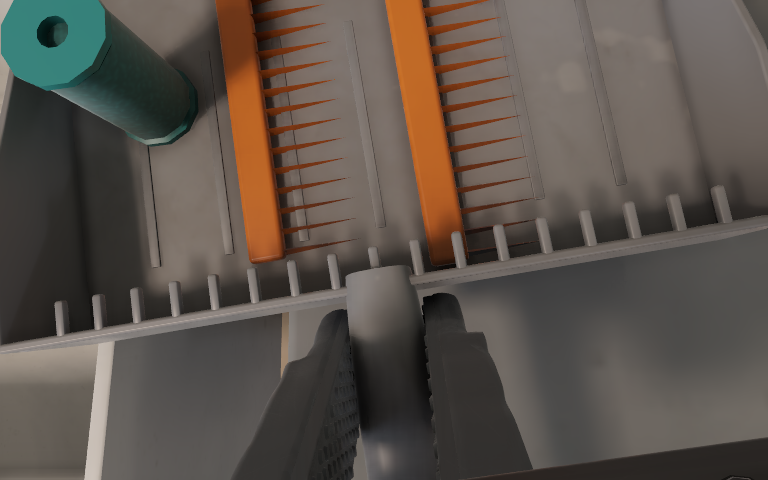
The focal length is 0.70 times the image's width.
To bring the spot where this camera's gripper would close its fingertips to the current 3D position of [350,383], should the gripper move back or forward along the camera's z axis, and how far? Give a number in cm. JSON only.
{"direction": "back", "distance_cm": 3.2}

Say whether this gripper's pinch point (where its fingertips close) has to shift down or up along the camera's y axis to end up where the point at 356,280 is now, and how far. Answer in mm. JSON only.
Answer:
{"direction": "up", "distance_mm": 20}

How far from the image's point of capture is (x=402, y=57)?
0.678ft

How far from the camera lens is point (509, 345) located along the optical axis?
245mm

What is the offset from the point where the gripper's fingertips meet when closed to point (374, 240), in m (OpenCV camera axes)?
(-0.007, -0.032, 0.023)

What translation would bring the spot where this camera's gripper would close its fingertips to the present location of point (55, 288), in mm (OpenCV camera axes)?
(-123, -14, 14)

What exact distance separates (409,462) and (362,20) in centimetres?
16.5

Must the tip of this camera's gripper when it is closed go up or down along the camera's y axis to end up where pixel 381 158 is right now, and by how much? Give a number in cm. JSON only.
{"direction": "up", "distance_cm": 6.4}

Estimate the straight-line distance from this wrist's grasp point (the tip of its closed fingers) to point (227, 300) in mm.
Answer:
70

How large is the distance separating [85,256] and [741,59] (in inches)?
9.53

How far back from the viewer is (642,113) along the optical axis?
0.201 metres

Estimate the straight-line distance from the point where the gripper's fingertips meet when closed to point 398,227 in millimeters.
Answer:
43

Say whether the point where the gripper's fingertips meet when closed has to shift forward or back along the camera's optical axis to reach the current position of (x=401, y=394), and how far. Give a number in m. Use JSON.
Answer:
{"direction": "back", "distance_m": 0.035}

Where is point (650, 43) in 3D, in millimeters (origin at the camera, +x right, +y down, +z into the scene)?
(101, -74, 204)

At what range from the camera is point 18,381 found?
0.581 metres

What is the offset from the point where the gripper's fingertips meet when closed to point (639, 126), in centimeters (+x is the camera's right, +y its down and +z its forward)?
(9.1, -7.4, 1.8)

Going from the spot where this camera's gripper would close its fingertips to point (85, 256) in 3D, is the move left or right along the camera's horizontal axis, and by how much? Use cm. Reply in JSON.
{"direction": "left", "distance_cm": 12.3}

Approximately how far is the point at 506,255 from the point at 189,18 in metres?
0.165

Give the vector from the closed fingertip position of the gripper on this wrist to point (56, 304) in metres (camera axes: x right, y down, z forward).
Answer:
(-0.105, -0.012, -0.015)

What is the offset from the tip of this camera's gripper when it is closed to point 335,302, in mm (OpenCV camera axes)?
(-21, -10, 8)
